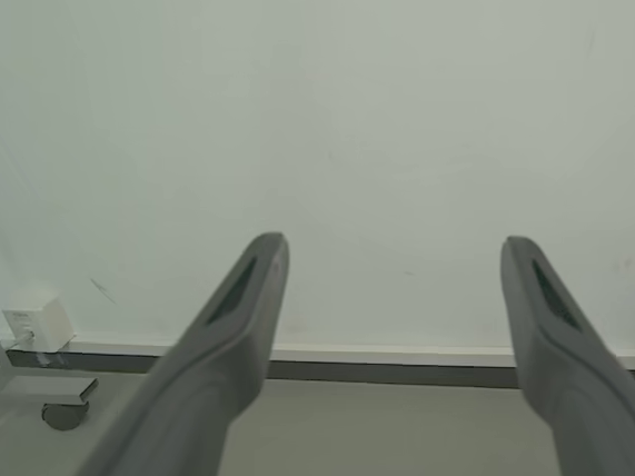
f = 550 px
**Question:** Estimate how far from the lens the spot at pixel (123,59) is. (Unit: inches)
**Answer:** About 30.1 inches.

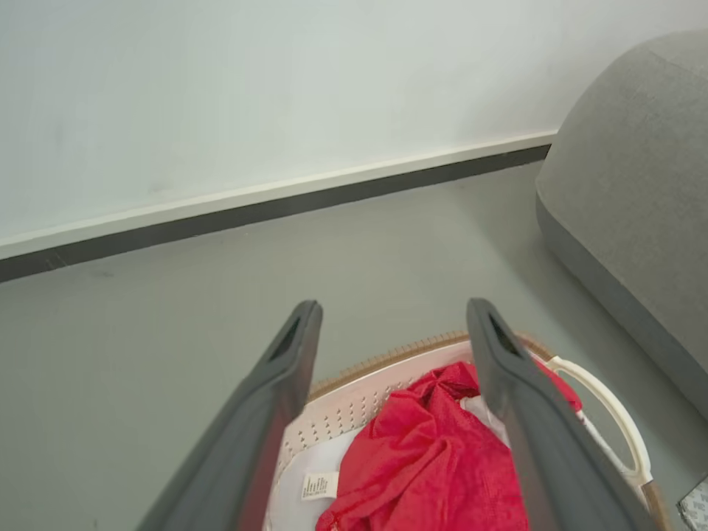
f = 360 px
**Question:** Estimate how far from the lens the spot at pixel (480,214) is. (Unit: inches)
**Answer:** About 26.2 inches.

